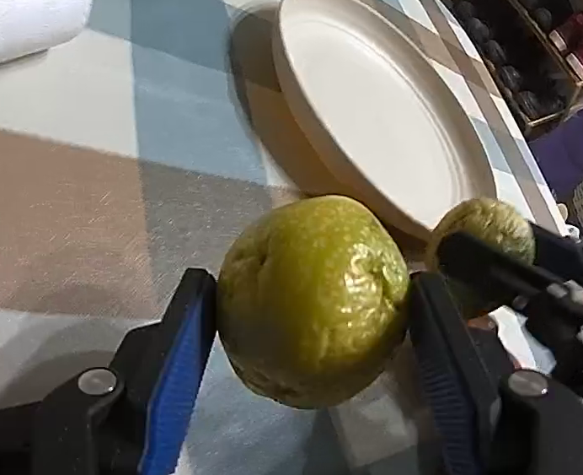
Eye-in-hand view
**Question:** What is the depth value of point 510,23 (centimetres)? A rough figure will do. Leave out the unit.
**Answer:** 165

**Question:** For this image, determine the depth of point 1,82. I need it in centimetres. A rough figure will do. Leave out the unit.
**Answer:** 16

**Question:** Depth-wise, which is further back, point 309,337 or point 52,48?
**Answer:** point 52,48

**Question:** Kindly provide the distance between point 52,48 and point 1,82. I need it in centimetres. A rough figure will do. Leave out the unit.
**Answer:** 3

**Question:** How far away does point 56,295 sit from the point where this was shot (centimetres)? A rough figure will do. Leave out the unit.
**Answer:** 15

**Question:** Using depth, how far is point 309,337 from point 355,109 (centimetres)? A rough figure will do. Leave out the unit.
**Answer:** 23

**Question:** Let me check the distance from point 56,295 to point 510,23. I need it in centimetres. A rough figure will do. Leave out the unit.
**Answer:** 191

